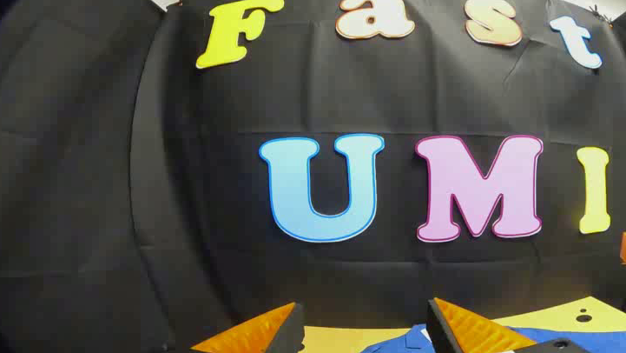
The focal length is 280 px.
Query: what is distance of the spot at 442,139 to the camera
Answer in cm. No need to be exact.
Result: 68
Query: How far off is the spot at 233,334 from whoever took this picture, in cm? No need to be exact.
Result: 11
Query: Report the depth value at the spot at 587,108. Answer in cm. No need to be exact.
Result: 57
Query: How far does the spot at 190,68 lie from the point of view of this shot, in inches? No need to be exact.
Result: 34
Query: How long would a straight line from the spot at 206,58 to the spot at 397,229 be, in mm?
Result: 880
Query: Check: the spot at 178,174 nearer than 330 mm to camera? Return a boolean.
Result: false
